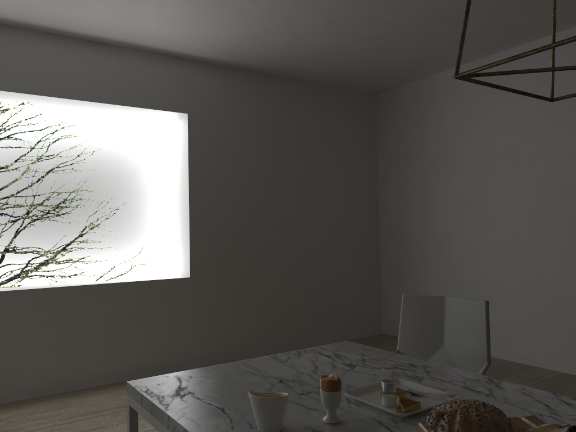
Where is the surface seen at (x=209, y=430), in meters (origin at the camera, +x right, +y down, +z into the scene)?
(-0.17, 0.48, 1.11)

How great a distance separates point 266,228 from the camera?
4210 millimetres

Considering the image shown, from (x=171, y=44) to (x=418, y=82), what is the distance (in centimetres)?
224

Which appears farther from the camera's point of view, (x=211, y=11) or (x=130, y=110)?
(x=130, y=110)

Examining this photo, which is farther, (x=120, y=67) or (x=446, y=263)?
(x=446, y=263)

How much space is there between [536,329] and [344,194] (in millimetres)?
1960

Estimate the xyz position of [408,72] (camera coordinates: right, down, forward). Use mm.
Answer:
(1037, -1241, 4308)

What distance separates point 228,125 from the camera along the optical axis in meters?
4.04

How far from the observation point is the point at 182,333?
3.76 meters

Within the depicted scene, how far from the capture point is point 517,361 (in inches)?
148

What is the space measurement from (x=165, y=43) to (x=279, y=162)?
4.42 feet

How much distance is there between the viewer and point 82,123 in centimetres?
380

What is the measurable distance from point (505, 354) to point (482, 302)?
224 centimetres

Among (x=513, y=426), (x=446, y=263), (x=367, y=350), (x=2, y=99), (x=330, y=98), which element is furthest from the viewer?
(x=330, y=98)

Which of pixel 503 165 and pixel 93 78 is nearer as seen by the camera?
pixel 93 78

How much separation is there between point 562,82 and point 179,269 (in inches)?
123

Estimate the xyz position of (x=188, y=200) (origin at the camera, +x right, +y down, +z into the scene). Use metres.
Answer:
(-0.76, -0.12, 3.83)

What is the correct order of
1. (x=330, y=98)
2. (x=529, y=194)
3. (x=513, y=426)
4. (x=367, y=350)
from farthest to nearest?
1. (x=330, y=98)
2. (x=529, y=194)
3. (x=367, y=350)
4. (x=513, y=426)

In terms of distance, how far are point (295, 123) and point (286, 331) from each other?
1.82 m

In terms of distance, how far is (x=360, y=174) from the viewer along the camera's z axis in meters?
4.83

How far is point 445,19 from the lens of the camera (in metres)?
3.23

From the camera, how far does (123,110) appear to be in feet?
12.2

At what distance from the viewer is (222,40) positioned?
3.51 m
